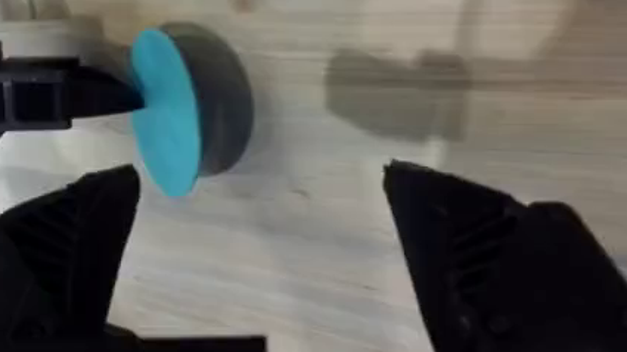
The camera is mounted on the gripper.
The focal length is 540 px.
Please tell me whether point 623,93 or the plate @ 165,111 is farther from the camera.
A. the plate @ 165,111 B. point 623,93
A
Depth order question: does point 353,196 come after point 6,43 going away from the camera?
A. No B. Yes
A
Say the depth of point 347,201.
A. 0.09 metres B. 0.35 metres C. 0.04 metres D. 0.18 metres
B
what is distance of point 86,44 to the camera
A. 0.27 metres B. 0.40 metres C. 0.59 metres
B
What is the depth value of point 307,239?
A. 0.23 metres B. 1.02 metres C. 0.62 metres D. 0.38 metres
D
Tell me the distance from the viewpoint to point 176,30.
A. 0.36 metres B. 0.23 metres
A
